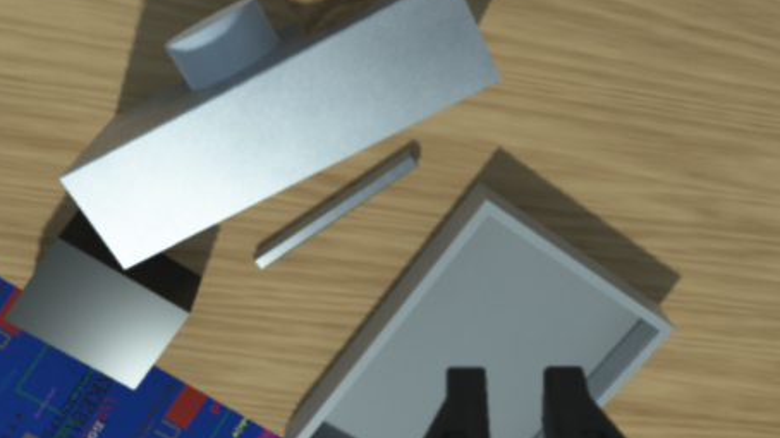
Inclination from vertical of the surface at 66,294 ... 90 deg
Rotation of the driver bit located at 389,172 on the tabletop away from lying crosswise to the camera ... 35 deg
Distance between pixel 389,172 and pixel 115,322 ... 91 millimeters
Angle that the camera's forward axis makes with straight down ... 22 deg
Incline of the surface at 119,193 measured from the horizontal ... 0 deg
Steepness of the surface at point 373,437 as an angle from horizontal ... 0 deg
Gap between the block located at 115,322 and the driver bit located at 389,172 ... 18 millimeters
